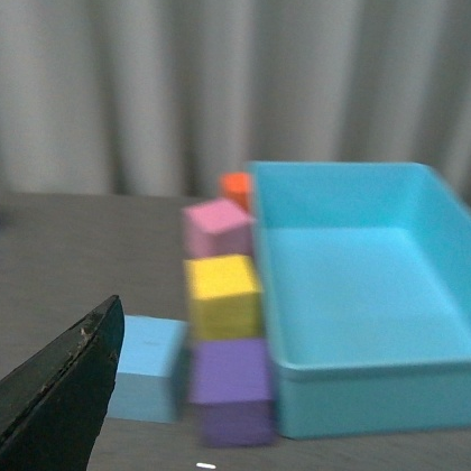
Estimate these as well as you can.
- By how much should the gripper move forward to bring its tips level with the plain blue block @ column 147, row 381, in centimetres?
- 15.9 centimetres.
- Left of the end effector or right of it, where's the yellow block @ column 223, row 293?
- Left.
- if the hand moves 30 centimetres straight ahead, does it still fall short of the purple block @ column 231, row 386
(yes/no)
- No.
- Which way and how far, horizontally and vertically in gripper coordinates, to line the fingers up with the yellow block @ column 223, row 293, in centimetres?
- Left: 4.5 centimetres, then down: 21.3 centimetres.
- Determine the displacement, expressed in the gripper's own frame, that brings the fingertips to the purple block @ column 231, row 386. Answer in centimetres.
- Left: 3.2 centimetres, then down: 22.0 centimetres, then forward: 15.1 centimetres.
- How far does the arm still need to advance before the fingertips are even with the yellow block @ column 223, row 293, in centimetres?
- 25.0 centimetres.
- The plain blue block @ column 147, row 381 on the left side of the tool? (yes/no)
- Yes.
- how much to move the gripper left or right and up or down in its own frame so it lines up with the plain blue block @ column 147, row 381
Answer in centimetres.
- Left: 9.9 centimetres, then down: 22.5 centimetres.
